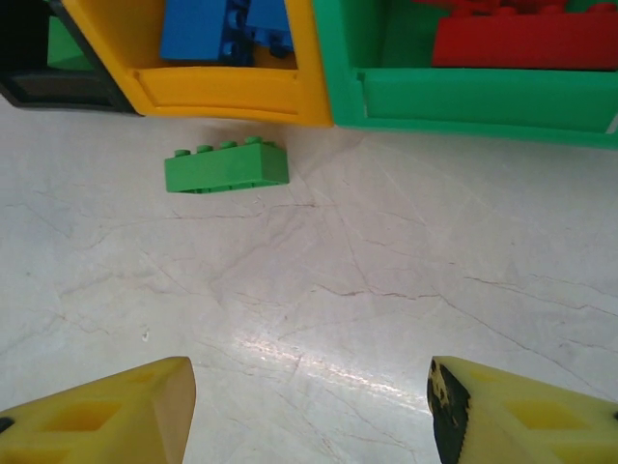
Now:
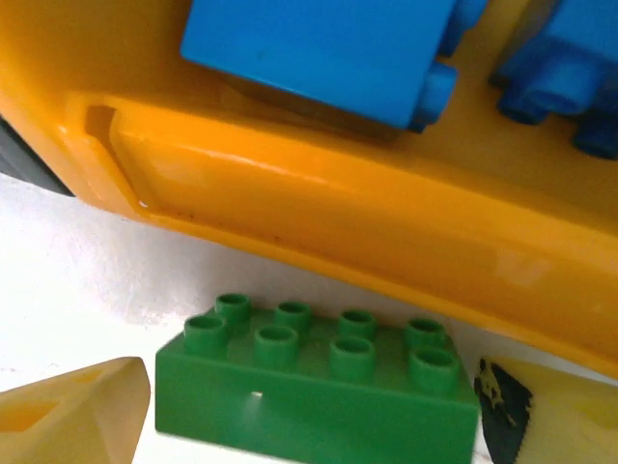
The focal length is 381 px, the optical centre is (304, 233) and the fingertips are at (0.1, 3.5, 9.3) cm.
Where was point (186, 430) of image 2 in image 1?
[177, 188]
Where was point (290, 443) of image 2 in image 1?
[207, 178]
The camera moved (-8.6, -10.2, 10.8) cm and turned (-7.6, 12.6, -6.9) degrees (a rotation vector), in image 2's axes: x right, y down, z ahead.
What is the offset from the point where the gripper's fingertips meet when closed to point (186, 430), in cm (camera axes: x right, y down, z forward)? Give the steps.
Same point in image 1: (177, 188)
Lens distortion: small
Corrected for the turn = (177, 188) rotated by (7.6, -12.6, 6.9) degrees = (80, 105)
Disparity in y = 105 - 430 = -325 px
Pixels from centre = 105 - 233 = -128 px
Depth = (focal length × move down - pixels from centre × move ahead) / disparity = (381 × (-10.2) - (-128) × 10.8) / (-325) = (-3886.2 - (-1382.4)) / (-325) = -2503.8 / (-325) = 7.7 cm
Right of the camera = (x - centre x) × depth / focal length = (186 - 304) × 7.7 / 381 = -2.4 cm
Down from the camera = (y - centre y) × depth / focal length = (430 - 233) × 7.7 / 381 = 4.0 cm
Offset = (right, down, depth) - fingertips = (-2.4, 4.0, 7.7) - (0.1, 3.5, 9.3) = (-2.5, 0.5, -1.6) cm
Between the fingers? maybe
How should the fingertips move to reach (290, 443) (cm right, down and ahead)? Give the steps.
Same point in image 1: (207, 178)
Lens distortion: small
Corrected for the turn = (207, 178) rotated by (7.6, -12.6, 6.9) degrees = (118, 100)
Disparity in y = 100 - 443 = -343 px
Pixels from centre = 100 - 233 = -133 px
Depth = (focal length × move down - pixels from centre × move ahead) / disparity = (381 × (-10.2) - (-133) × 10.8) / (-343) = (-3886.2 - (-1436.4)) / (-343) = -2449.8 / (-343) = 7.1 cm
Right of the camera = (x - centre x) × depth / focal length = (290 - 304) × 7.1 / 381 = -0.3 cm
Down from the camera = (y - centre y) × depth / focal length = (443 - 233) × 7.1 / 381 = 3.9 cm
Offset = (right, down, depth) - fingertips = (-0.3, 3.9, 7.1) - (0.1, 3.5, 9.3) = (-0.4, 0.4, -2.2) cm
Between the fingers? yes
